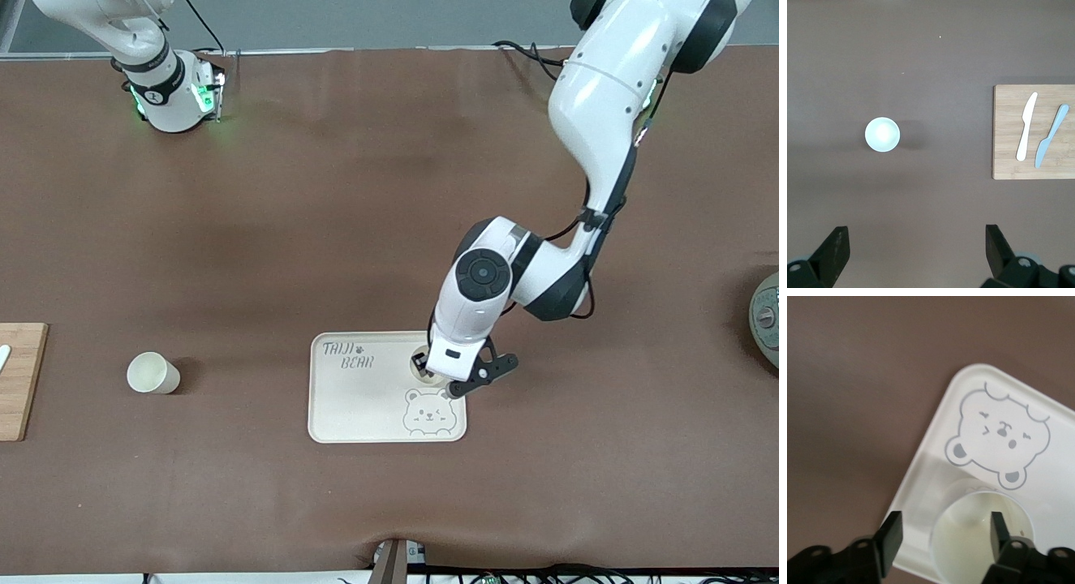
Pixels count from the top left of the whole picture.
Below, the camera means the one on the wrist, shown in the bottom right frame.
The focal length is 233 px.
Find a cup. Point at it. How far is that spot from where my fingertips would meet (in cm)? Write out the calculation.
Where the fingertips would meet: pixel (945, 530), depth ~ 16.4 cm
Cup: pixel (970, 542), depth ~ 11.9 cm
Forward = object depth - fingertip depth = 11.9 - 16.4 = -4.5 cm
Right of the fingertips ~ 1.6 cm
Down from the fingertips ~ -1.1 cm
Total distance = sqrt(forward**2 + right**2 + down**2) = sqrt((-4.5)**2 + 1.6**2 + (-1.1)**2) = 4.9 cm
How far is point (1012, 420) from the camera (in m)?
0.24
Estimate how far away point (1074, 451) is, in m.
0.25
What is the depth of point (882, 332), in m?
0.23
